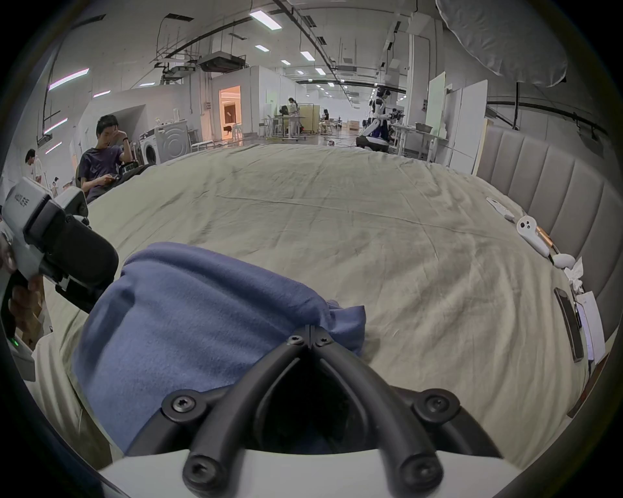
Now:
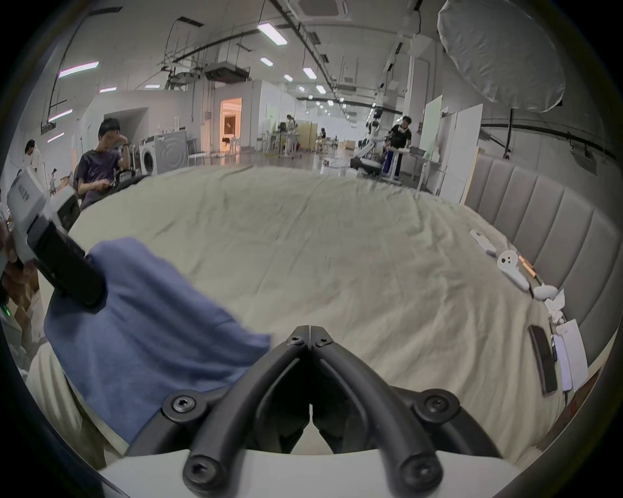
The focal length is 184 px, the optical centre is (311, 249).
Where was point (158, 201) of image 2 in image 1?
[163, 182]
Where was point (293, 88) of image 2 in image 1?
[292, 73]
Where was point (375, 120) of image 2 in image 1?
[378, 98]
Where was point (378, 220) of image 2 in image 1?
[395, 183]
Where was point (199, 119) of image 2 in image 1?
[198, 110]
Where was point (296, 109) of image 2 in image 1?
[296, 93]
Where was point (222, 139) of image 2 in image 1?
[223, 128]
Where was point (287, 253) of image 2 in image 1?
[306, 209]
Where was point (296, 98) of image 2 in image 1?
[295, 81]
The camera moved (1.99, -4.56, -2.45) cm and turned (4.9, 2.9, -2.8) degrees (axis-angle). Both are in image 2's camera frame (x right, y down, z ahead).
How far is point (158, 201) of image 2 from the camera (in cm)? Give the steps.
Match in image 1: (163, 182)
Lens distortion: too large to triangulate
Estimated depth ≈ 46.9 cm
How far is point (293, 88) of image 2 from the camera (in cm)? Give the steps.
Match in image 1: (292, 73)
Lens distortion: too large to triangulate
Estimated depth ≈ 535.7 cm
